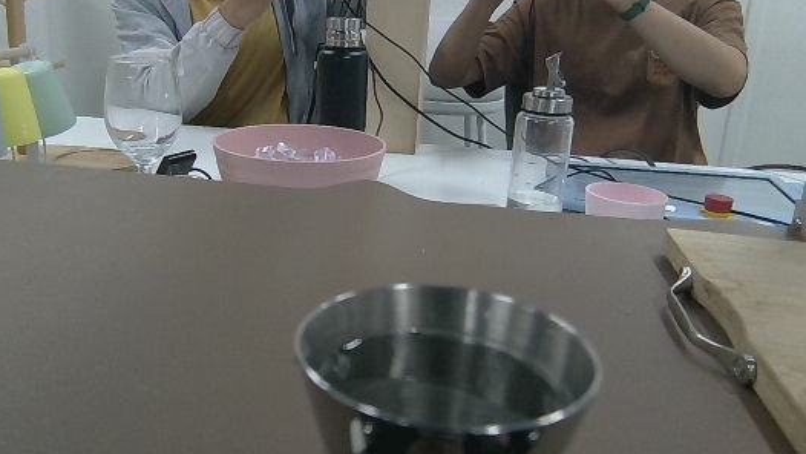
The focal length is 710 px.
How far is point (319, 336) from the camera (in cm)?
12.5
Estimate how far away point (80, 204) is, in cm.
54.2
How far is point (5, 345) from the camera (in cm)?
33.7
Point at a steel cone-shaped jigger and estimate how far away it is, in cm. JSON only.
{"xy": [449, 391], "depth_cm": 13.0}
